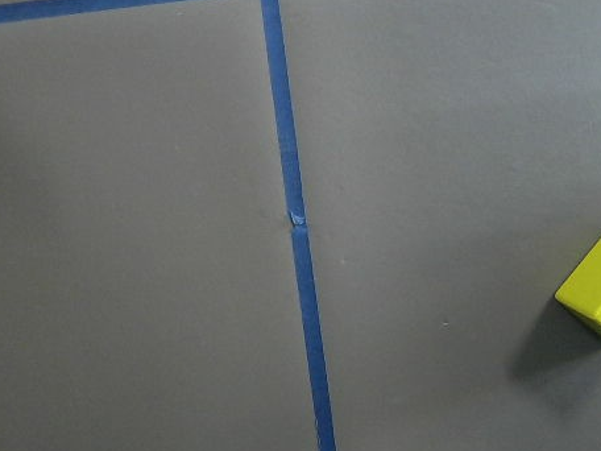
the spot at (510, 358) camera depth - 36 cm
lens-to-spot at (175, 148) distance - 34 cm
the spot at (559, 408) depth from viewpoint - 36 cm
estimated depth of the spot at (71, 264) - 35 cm
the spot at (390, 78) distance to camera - 34 cm
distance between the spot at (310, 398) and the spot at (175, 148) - 16 cm
